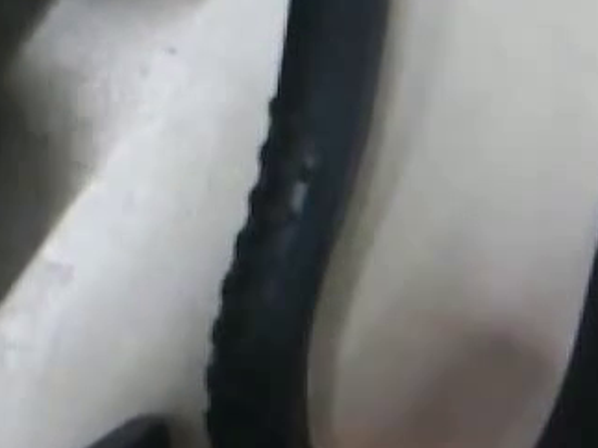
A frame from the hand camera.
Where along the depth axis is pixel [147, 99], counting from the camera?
It's about 115 mm away.
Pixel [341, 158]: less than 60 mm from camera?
no
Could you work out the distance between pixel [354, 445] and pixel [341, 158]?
Roughly 41 mm in a straight line.
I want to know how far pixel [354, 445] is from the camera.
It's roughly 119 mm from the lens.
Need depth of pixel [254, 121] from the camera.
Around 114 mm.
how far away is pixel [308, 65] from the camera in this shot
That's 100 mm.
